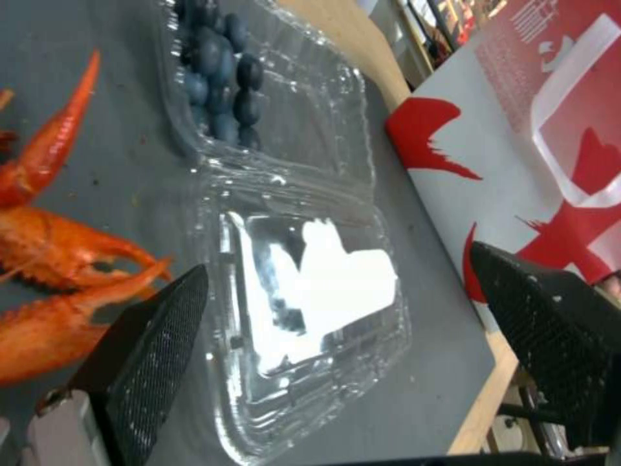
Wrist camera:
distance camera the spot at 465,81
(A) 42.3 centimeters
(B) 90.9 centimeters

(A) 42.3 centimeters

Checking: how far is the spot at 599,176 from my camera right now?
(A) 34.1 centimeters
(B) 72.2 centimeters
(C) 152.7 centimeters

(A) 34.1 centimeters

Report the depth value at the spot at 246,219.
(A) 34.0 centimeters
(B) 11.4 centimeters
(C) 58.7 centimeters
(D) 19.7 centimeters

(D) 19.7 centimeters

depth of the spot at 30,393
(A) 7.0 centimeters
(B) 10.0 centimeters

(B) 10.0 centimeters

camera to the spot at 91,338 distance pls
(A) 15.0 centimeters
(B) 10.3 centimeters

(B) 10.3 centimeters

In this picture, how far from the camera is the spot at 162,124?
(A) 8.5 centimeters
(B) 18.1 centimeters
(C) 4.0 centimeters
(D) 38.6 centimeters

(B) 18.1 centimeters

